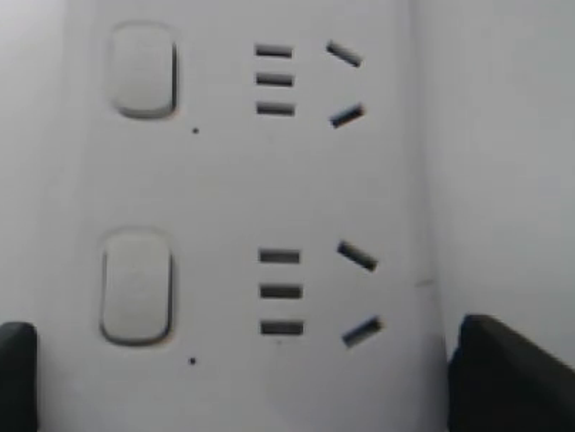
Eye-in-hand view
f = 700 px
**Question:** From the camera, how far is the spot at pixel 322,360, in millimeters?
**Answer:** Depth: 119mm.

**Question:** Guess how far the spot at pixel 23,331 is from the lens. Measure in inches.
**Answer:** 4.4in or so.

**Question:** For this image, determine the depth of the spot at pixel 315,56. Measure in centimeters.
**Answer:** 13.9cm, roughly.

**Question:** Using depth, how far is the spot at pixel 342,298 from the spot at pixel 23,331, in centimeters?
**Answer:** Estimated: 5.4cm.

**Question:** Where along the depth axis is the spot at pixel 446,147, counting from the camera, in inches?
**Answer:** Its depth is about 6.8in.

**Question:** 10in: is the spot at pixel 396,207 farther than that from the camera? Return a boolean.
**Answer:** False

